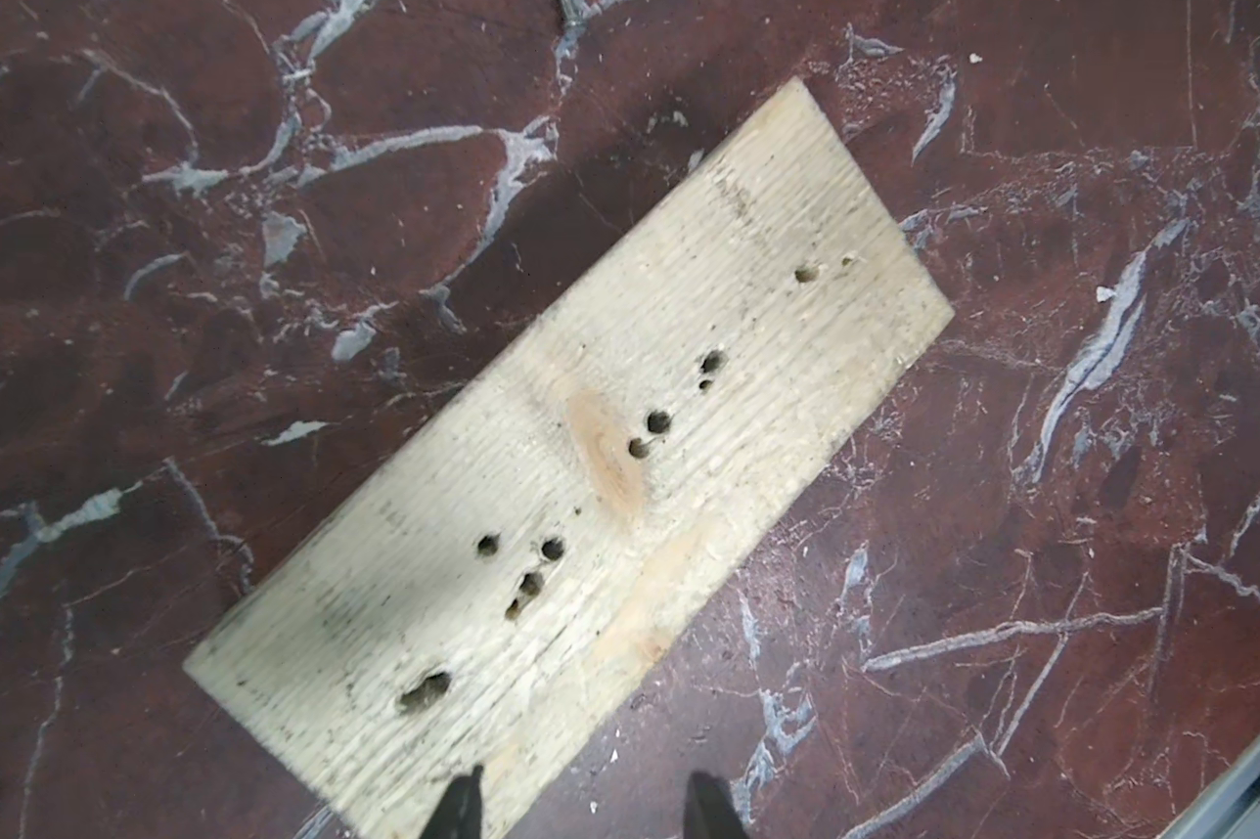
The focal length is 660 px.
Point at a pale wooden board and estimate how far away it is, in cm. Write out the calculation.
Pixel: (382, 608)
Edge pixels: (305, 782), (894, 221)
Span in the image = √((894 - 305)² + (782 - 221)²) = 813 px
Actual span ≈ 19.9 cm
Depth = focal length · actual span / span in the image = 660 · 19.9 / 813 = 16.2 cm
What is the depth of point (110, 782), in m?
0.168
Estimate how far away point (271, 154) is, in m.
0.178
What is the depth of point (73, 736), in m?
0.166
